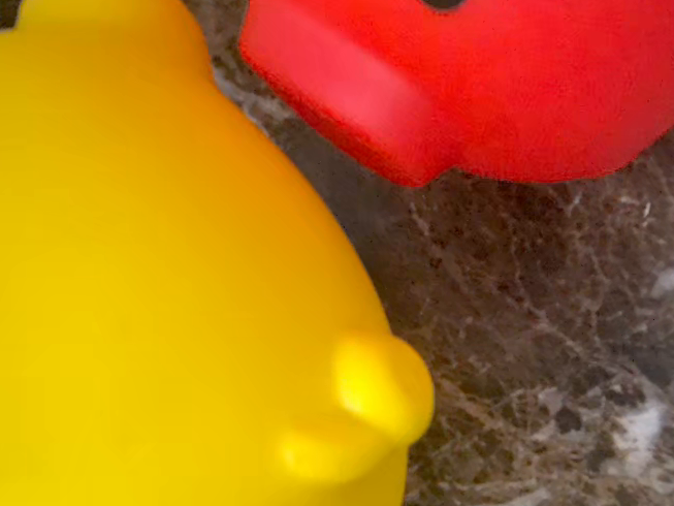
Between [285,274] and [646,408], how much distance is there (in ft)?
0.293

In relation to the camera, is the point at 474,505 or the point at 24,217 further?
the point at 474,505

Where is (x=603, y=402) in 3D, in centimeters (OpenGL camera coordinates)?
(5.8, -3.0, -14.0)

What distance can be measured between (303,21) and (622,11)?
0.150ft

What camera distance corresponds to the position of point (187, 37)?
0.126 m

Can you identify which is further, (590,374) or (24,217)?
(590,374)

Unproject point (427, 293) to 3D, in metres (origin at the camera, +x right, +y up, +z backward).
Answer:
(0.022, -0.009, -0.162)

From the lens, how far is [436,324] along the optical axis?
6.26 inches

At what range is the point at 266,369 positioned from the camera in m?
0.084

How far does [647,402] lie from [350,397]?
82mm

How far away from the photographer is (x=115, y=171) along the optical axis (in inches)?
3.51

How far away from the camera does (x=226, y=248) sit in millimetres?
89

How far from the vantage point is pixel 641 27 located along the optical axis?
94 millimetres

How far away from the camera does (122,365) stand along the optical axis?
80 millimetres

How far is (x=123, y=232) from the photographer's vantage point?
3.36 inches

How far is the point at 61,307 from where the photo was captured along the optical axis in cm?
8.0

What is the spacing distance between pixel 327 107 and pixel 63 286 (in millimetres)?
48

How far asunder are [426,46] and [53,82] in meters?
0.046

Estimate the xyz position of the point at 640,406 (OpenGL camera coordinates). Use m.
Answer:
(0.065, -0.030, -0.137)

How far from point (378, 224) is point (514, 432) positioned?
57 mm
